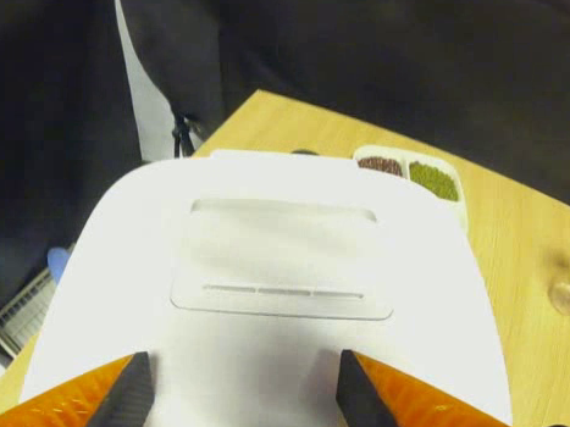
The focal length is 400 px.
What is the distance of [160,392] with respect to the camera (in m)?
0.154

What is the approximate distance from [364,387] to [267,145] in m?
0.480

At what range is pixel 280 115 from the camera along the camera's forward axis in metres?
0.624

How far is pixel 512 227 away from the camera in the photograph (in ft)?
1.653

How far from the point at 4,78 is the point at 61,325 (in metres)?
0.604

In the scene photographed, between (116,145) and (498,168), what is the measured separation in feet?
3.135

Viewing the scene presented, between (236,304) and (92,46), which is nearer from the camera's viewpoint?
(236,304)

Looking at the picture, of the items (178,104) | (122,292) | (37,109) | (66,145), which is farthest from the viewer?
(178,104)

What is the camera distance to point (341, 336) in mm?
186

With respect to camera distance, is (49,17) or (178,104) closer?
(49,17)

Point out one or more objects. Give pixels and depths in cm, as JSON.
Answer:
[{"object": "white rice cooker", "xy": [264, 282], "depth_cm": 20.4}]

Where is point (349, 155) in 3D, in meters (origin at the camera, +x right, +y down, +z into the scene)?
(0.100, -0.100, 0.587)

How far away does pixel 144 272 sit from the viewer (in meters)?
0.198

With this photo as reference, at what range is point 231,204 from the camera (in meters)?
0.240

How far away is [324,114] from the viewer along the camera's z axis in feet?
2.118

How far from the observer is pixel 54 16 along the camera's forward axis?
1.804ft

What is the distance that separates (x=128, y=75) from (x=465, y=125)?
0.815 metres

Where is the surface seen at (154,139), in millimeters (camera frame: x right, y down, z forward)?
(-404, -264, 1149)
